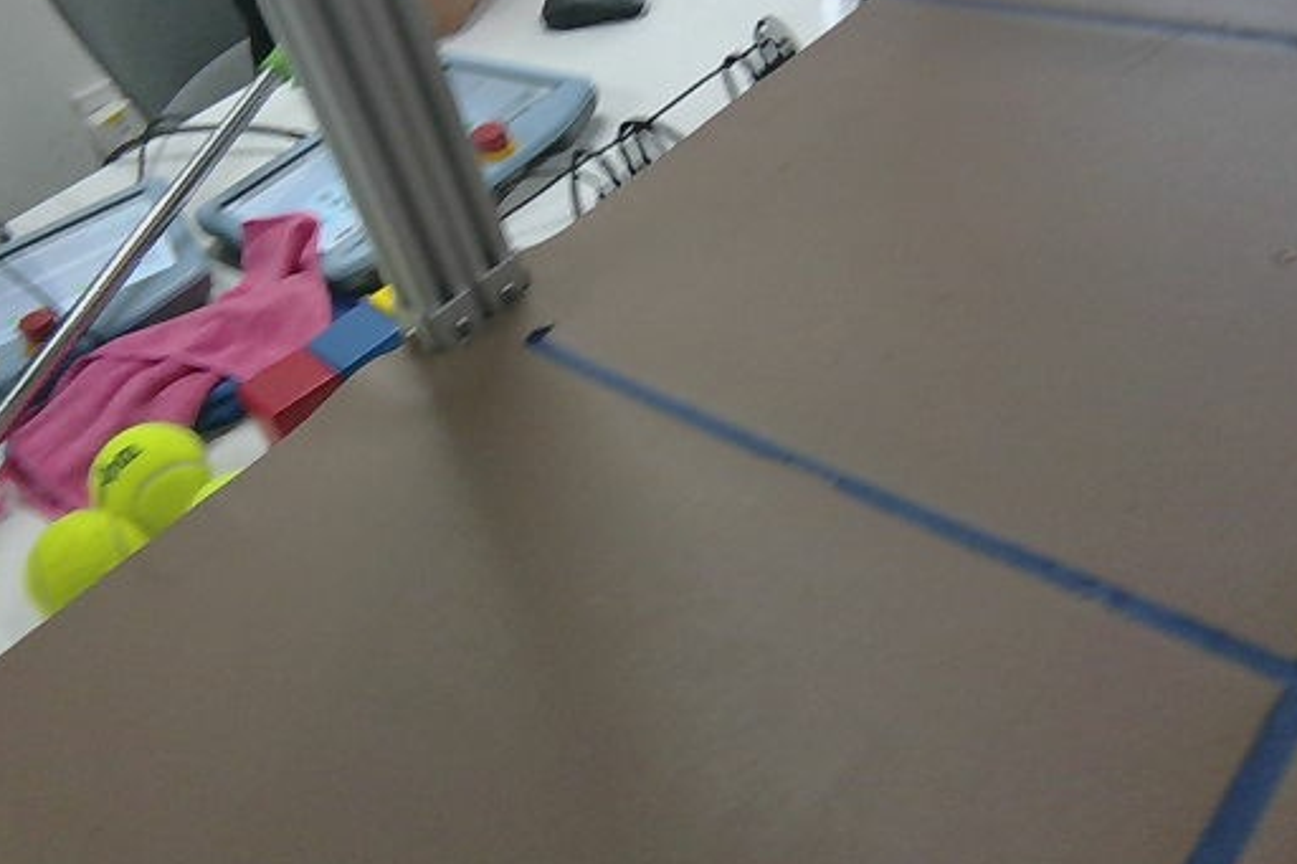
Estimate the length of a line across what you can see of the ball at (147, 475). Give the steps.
Actual size ≈ 7.0 cm
Edges: (121, 515), (180, 426)
Apparent size = √((180 - 121)² + (515 - 426)²) = 107 px
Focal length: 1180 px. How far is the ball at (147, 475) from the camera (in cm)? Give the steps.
Depth = focal length × actual size / apparent size = 1180 × 7.0 / 107 = 77.2 cm
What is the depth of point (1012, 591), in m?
0.43
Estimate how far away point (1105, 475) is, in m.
0.47
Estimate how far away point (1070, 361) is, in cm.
53.2
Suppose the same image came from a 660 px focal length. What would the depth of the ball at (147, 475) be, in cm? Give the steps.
Depth = focal length × actual size / apparent size = 660 × 7.0 / 107 = 43.2 cm
